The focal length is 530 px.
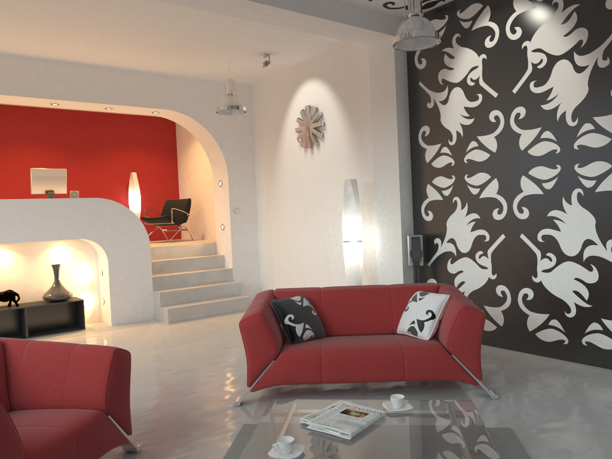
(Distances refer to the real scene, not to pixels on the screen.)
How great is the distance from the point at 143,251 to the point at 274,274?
6.59 feet

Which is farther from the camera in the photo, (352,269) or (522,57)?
(352,269)

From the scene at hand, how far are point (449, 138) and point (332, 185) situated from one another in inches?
76.5

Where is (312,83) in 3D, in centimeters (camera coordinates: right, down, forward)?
(9, -201, 728)

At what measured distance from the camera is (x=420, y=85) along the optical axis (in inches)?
228

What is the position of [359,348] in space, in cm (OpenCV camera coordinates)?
(39, 87, 387)

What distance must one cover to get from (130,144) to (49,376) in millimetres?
8049

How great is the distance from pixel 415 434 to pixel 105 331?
5.29 m

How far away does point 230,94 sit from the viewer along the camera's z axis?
651cm

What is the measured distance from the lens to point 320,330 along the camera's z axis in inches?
169

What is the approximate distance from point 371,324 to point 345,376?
71 centimetres

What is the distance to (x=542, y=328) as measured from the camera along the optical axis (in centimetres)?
482

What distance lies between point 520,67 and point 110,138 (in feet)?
25.5

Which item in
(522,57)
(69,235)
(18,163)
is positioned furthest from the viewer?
(18,163)

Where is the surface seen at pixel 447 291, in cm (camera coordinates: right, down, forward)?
(116, 51, 433)

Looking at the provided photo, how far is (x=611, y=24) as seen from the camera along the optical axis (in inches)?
167

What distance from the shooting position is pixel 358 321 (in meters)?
4.43

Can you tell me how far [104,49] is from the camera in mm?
6449

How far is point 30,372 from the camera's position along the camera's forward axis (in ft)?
9.90

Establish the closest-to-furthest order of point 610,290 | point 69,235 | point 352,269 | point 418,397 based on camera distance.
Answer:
point 418,397
point 610,290
point 352,269
point 69,235

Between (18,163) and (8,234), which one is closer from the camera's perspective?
(8,234)

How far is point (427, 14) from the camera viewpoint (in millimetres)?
5674

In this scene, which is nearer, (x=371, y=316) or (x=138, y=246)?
(x=371, y=316)
